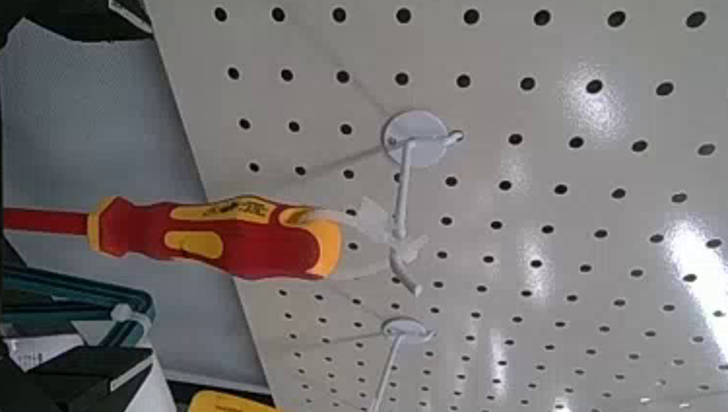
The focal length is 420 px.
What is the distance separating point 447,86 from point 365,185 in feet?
0.246

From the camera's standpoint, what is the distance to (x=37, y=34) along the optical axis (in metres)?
0.249

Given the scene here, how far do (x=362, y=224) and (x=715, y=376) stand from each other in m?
0.316

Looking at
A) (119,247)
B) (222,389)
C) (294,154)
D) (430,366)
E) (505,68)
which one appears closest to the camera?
(119,247)

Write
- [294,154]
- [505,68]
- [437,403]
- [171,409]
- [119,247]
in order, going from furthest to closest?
[437,403], [171,409], [294,154], [505,68], [119,247]

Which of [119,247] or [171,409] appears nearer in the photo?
[119,247]

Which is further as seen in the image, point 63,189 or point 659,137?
point 63,189

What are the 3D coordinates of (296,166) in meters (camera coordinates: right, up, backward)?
(-0.040, 0.023, -0.246)

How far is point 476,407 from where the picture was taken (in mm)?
389

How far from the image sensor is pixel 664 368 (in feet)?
1.016

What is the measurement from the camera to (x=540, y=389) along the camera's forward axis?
35.4cm

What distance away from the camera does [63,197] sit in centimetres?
34.1

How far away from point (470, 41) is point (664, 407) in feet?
1.126

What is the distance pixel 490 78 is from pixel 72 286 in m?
0.246

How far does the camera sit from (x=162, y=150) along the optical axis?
29.3 cm

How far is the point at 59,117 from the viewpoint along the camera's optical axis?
288mm

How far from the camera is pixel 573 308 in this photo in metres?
0.284

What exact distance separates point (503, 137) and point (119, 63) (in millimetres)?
231

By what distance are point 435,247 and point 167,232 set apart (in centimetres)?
16.4

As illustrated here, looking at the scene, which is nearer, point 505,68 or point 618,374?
point 505,68

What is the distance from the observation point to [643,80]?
0.185 m

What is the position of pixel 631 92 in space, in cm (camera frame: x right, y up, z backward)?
(12.0, 5.1, -18.9)

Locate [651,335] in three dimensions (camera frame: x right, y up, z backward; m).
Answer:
(0.196, -0.088, -0.290)
